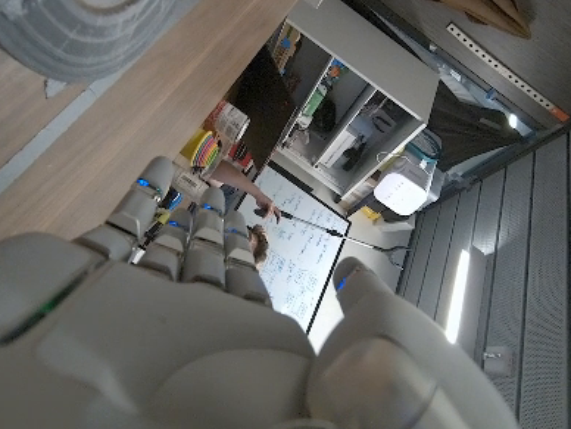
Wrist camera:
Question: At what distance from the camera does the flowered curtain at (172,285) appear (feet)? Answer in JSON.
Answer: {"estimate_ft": null}

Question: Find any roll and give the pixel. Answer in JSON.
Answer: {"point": [77, 2]}

